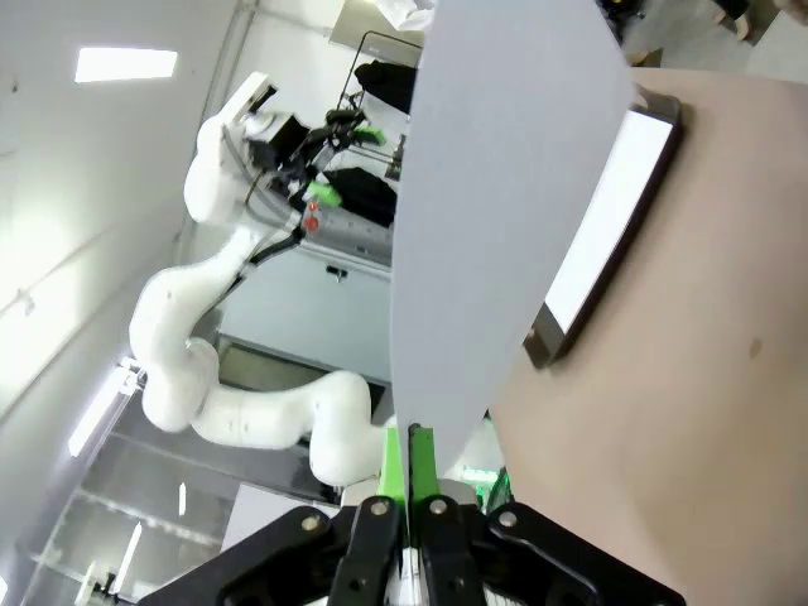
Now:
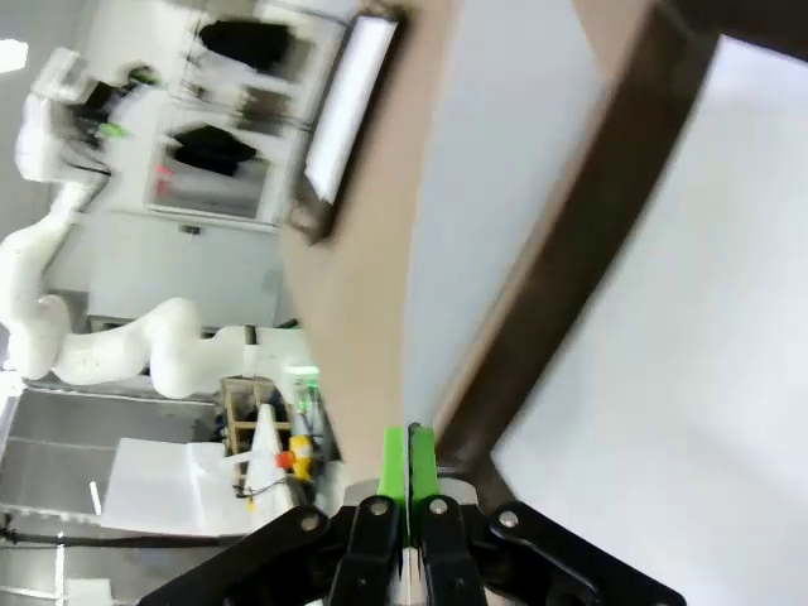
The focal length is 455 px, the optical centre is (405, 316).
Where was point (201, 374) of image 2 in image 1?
[367, 462]
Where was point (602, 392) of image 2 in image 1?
out of view
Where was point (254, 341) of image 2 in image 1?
hidden
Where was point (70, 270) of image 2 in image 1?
hidden
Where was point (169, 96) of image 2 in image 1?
hidden
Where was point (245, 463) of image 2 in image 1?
hidden
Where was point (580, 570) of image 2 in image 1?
on the gripper
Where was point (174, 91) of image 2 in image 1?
hidden
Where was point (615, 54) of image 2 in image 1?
out of view
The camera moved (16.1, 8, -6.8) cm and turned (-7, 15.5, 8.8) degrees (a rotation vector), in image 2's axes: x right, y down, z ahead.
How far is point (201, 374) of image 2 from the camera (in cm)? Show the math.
Same point in image 1: (367, 462)
Lens distortion: too large to triangulate
Depth by eye: about 86.1 cm
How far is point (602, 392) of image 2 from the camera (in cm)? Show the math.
Same point in image 1: out of view, so can't triangulate
Depth by eye: about 23.2 cm
